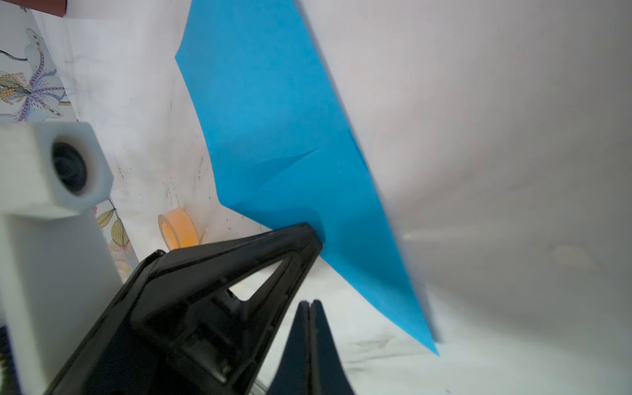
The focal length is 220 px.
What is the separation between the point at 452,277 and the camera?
85 mm

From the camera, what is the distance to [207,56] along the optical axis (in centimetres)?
13.1

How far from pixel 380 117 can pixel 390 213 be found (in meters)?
0.037

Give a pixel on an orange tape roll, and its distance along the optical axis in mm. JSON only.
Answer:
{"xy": [177, 229], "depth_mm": 221}

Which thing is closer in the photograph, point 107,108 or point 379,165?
point 379,165

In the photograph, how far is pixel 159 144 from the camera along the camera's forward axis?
223 millimetres

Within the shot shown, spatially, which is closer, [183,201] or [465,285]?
[465,285]

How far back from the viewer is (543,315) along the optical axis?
7.1cm

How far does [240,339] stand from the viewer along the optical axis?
0.110 meters

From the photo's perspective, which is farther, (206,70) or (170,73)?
(170,73)

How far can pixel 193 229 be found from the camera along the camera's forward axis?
230 mm

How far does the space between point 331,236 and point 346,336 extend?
2.56 inches

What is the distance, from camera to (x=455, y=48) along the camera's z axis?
6.3cm

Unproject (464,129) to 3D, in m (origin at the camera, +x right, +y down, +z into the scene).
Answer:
(0.048, -0.017, 0.068)

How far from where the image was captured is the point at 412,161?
8.1 centimetres

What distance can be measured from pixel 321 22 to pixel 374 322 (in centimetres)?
13.4

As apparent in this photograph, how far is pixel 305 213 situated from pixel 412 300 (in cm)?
6.4

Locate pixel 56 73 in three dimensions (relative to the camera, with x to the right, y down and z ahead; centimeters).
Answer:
(-56.1, -23.7, 48.8)
